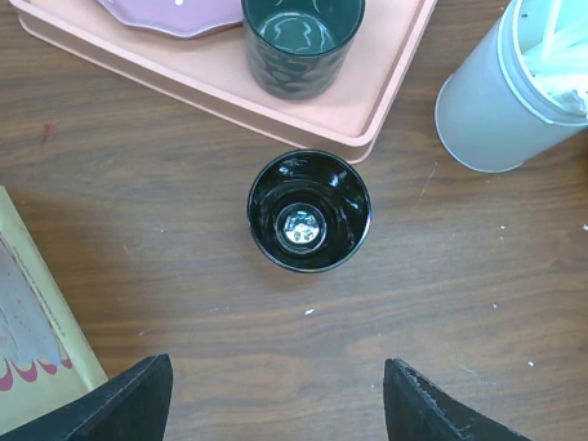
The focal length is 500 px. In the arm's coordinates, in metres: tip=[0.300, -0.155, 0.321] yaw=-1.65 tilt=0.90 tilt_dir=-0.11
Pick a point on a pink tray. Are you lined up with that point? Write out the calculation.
Pink tray: at (201, 72)
Where the gripper would land, going straight down: (272, 330)
Gap right in the image ≈ -0.065 m
Gap up in the image ≈ 0.227 m
Image right, in the arm's axes = (cos(yaw), sin(yaw)) = (cos(-1.65), sin(-1.65)) = (-0.079, -0.997)
Image up, in the arm's axes = (-sin(yaw), cos(yaw)) = (0.997, -0.079)
Move = gap right * image right + gap up * image up = -0.065 * (-0.079, -0.997) + 0.227 * (0.997, -0.079) = (0.231, 0.047) m
New position = tip + move = (0.300, -0.155) + (0.231, 0.047) = (0.531, -0.108) m
Length of the move = sqrt(0.231^2 + 0.047^2) = 0.236 m
Lined up (within 0.02 m)? 0.236 >= 0.02, so no
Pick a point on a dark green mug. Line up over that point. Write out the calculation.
Dark green mug: at (302, 16)
Where the gripper would land, going straight down: (272, 330)
Gap right in the image ≈ 0.022 m
Gap up in the image ≈ 0.269 m
Image right, in the arm's axes = (cos(yaw), sin(yaw)) = (cos(-1.65), sin(-1.65)) = (-0.079, -0.997)
Image up, in the arm's axes = (-sin(yaw), cos(yaw)) = (0.997, -0.079)
Move = gap right * image right + gap up * image up = 0.022 * (-0.079, -0.997) + 0.269 * (0.997, -0.079) = (0.266, -0.043) m
New position = tip + move = (0.300, -0.155) + (0.266, -0.043) = (0.566, -0.198) m
Length of the move = sqrt(0.266^2 + (-0.043)^2) = 0.269 m
Already lined up (within 0.02 m)? 0.269 >= 0.02, so no
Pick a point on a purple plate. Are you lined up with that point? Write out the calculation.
Purple plate: at (179, 3)
Where the gripper would land, going straight down: (272, 330)
Gap right in the image ≈ -0.084 m
Gap up in the image ≈ 0.281 m
Image right, in the arm's axes = (cos(yaw), sin(yaw)) = (cos(-1.65), sin(-1.65)) = (-0.079, -0.997)
Image up, in the arm's axes = (-sin(yaw), cos(yaw)) = (0.997, -0.079)
Move = gap right * image right + gap up * image up = -0.084 * (-0.079, -0.997) + 0.281 * (0.997, -0.079) = (0.287, 0.062) m
New position = tip + move = (0.300, -0.155) + (0.287, 0.062) = (0.587, -0.093) m
Length of the move = sqrt(0.287^2 + 0.062^2) = 0.294 m
Lined up (within 0.02 m)? 0.294 >= 0.02, so no
